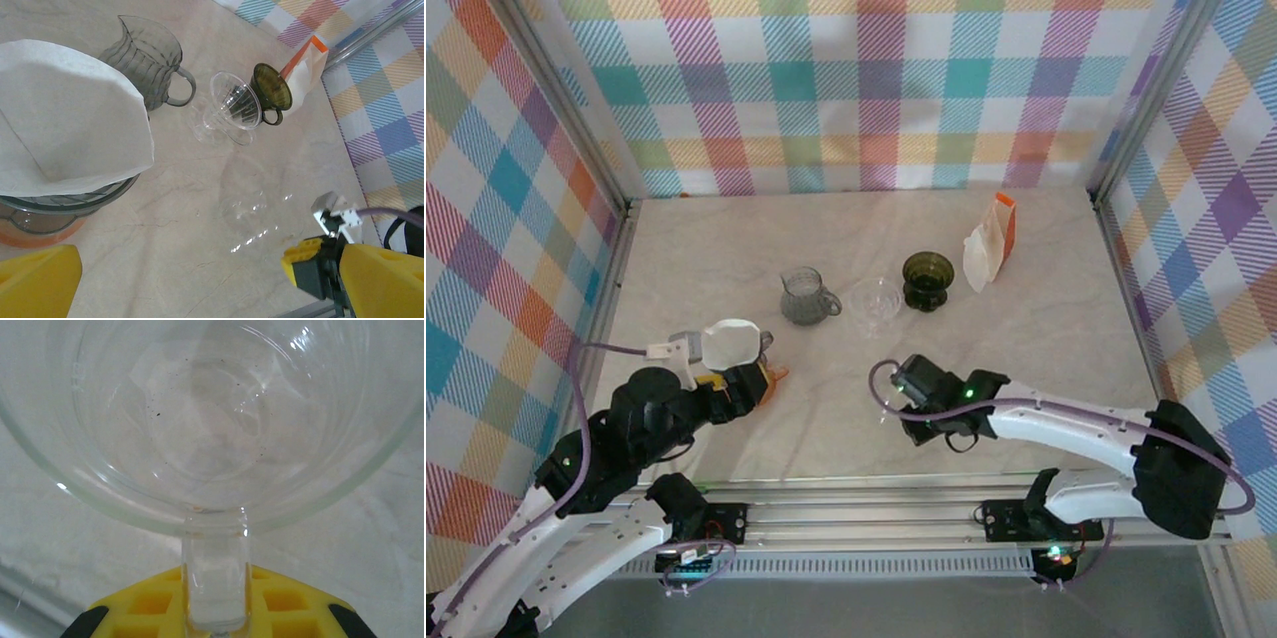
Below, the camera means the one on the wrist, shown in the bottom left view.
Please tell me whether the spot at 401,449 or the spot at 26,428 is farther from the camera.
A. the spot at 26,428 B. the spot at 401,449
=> A.
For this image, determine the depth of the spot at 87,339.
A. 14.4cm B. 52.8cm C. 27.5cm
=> A.
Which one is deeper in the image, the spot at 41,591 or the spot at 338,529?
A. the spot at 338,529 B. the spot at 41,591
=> B.
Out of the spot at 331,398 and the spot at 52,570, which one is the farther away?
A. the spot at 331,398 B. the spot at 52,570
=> B.
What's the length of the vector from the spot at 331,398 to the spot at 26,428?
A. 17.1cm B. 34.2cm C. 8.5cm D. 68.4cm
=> A.
